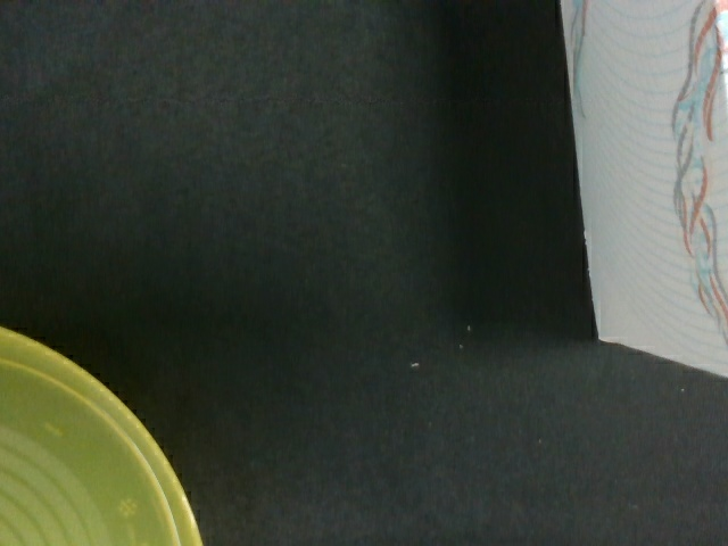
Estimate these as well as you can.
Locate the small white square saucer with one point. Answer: not in the image
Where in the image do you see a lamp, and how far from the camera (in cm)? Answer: lamp not visible
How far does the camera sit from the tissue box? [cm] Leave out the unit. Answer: 16
